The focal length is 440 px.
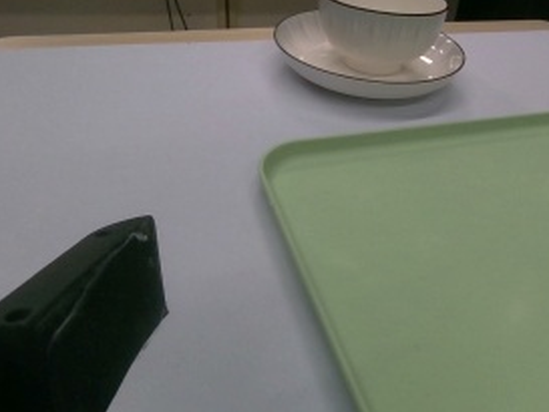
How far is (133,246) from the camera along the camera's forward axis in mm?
81

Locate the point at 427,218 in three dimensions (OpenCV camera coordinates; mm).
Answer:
(93, 7, 258)

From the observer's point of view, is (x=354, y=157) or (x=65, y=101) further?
(x=65, y=101)

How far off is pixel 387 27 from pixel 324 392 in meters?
0.284

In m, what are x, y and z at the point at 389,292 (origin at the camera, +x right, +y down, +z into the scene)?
(0.058, 0.044, 0.215)

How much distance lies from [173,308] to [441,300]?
0.130m

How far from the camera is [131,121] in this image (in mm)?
335

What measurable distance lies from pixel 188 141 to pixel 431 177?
17.2 cm

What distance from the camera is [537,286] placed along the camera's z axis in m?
0.220

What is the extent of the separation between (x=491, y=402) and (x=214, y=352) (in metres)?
0.120

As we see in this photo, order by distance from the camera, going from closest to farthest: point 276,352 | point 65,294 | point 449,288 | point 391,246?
point 65,294 → point 276,352 → point 449,288 → point 391,246

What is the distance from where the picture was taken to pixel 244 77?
40.3 cm

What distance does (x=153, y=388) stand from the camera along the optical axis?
181 mm

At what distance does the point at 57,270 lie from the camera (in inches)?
2.82

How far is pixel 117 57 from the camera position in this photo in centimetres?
42.2

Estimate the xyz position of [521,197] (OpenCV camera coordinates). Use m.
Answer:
(0.166, -0.005, 0.276)

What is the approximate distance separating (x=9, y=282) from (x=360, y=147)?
0.222m

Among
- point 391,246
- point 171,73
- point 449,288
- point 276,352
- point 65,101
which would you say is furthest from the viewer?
point 171,73

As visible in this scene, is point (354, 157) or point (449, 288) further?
point (354, 157)

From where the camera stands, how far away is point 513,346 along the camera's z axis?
0.634 ft

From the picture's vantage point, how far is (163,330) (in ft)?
0.661

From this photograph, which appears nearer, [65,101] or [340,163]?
[340,163]

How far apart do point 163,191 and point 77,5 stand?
1.342 m
